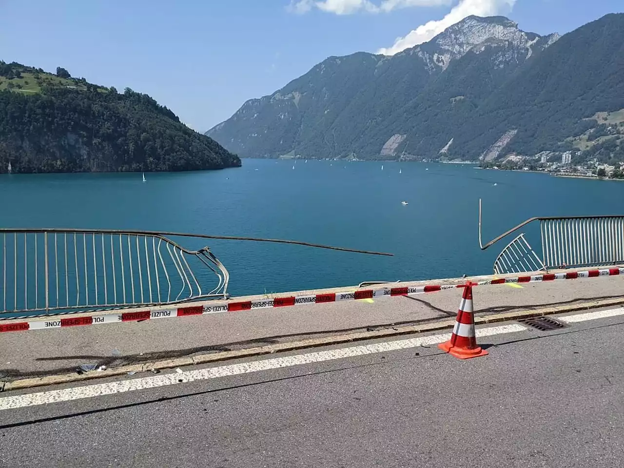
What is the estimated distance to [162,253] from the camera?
31.5 metres

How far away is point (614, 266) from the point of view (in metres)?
11.5

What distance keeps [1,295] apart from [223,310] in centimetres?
1949

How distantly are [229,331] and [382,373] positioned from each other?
2.08 metres

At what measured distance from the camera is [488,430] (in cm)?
429

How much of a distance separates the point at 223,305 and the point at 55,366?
2471mm

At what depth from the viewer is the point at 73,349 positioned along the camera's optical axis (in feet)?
19.2

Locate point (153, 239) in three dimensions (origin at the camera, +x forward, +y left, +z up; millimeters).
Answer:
(8398, 2478, -80)

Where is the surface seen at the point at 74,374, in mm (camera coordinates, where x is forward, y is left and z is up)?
(5215, 2307, -1368)

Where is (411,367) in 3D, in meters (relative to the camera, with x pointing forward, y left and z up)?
(5.60, -1.04, -1.39)

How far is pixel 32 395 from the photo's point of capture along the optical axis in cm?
480

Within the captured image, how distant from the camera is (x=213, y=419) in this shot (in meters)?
4.38

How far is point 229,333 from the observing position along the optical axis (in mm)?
6469

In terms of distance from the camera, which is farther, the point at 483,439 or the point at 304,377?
the point at 304,377

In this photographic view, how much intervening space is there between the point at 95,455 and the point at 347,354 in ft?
9.50

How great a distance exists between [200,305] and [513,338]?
163 inches

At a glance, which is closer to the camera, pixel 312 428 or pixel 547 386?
pixel 312 428

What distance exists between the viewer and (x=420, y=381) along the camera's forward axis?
5.23 m

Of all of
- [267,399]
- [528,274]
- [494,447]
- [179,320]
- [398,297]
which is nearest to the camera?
[494,447]

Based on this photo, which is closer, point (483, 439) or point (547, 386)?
point (483, 439)

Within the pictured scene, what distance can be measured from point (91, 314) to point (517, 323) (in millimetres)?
5636

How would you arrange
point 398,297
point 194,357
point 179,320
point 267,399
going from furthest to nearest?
point 398,297
point 179,320
point 194,357
point 267,399

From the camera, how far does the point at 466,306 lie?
20.3 ft
